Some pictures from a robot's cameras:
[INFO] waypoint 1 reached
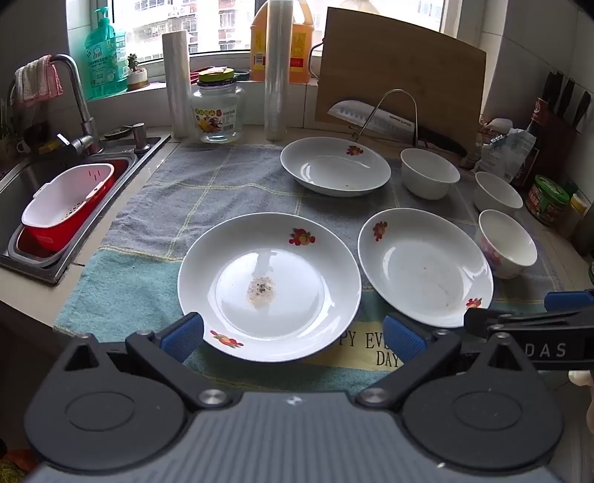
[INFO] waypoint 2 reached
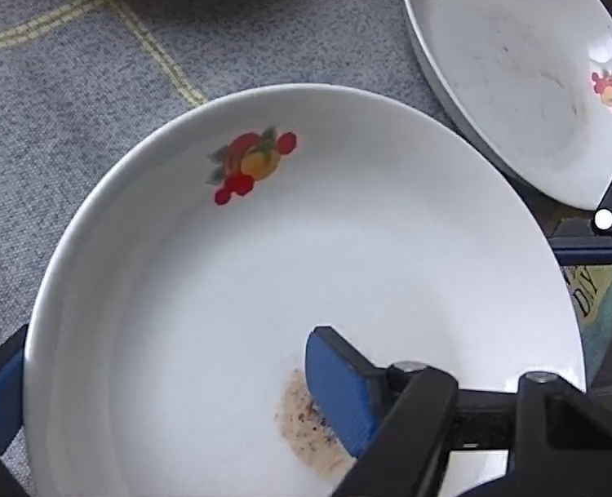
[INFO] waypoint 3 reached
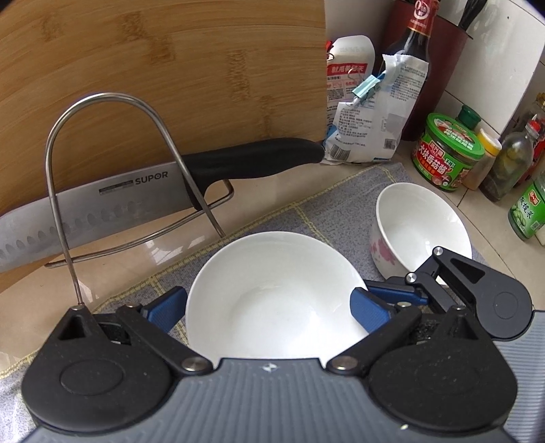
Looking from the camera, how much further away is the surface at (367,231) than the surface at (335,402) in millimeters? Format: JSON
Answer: {"answer_mm": 199}
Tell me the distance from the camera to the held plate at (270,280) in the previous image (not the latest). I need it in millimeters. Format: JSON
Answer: {"answer_mm": 175}
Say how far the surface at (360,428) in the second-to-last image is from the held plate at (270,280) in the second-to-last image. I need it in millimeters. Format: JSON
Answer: {"answer_mm": 70}
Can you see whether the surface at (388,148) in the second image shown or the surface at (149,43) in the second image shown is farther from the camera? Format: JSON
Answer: {"answer": "surface at (149,43) in the second image shown"}
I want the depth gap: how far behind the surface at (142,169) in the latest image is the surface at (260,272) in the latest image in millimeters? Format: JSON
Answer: {"answer_mm": 27}
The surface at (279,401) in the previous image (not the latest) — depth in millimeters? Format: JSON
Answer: {"answer_mm": 167}
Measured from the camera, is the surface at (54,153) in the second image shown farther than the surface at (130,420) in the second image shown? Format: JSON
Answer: {"answer": true}
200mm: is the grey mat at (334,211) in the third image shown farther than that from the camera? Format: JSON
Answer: {"answer": true}
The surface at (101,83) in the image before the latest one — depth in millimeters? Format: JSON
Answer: {"answer_mm": 208}
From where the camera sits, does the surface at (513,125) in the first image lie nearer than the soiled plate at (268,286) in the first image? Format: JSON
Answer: {"answer": false}
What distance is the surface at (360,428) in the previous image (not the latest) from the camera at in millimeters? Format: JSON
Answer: {"answer_mm": 113}
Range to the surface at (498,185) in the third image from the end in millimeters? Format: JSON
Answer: {"answer_mm": 422}
